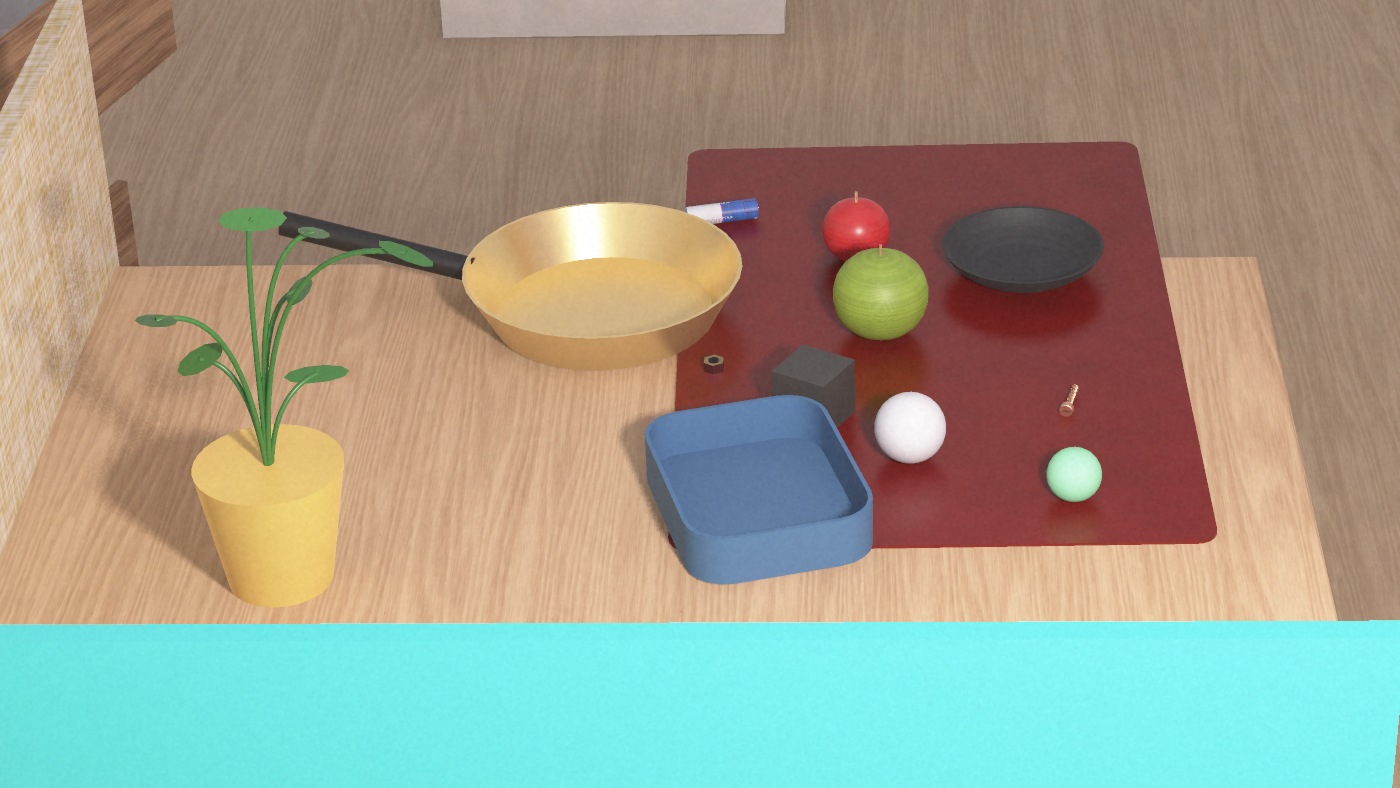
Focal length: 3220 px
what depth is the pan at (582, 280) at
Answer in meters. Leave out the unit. 2.82
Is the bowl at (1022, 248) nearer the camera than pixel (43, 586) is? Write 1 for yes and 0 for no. 0
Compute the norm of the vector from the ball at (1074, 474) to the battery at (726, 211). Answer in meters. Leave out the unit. 0.55
